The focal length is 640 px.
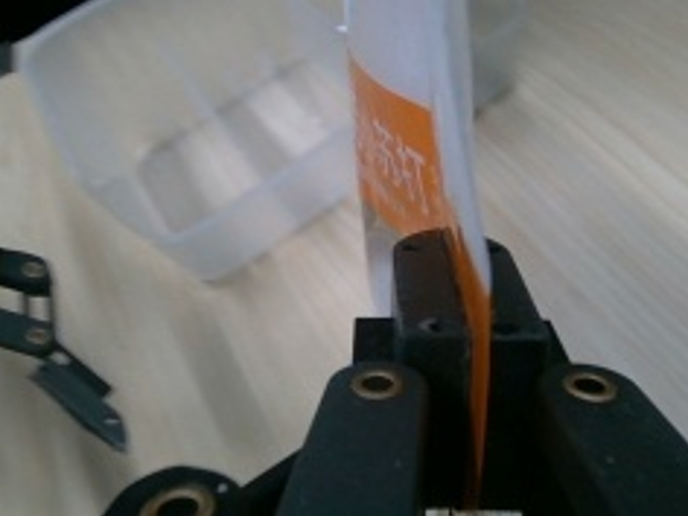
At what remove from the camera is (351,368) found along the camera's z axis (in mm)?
76

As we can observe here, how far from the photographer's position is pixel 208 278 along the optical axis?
12.74 inches

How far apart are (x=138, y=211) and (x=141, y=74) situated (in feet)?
0.26

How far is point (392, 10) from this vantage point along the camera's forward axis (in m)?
0.10

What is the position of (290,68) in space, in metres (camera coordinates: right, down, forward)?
(-0.035, -0.125, 0.415)

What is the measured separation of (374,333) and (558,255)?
0.22 m

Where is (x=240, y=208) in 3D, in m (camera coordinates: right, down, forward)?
(-0.047, -0.023, 0.292)

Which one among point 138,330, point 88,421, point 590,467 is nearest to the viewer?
point 590,467

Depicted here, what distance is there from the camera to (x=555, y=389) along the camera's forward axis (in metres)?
0.07

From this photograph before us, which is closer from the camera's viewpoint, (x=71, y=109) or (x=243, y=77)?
(x=71, y=109)

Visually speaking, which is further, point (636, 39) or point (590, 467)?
point (636, 39)

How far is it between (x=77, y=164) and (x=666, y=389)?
26.3 centimetres

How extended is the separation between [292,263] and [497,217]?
106mm

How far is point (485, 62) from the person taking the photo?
1.055 ft

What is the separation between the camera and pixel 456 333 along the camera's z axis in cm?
7.7

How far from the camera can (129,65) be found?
1.201 feet

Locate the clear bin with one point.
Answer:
(202, 132)

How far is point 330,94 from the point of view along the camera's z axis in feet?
1.28
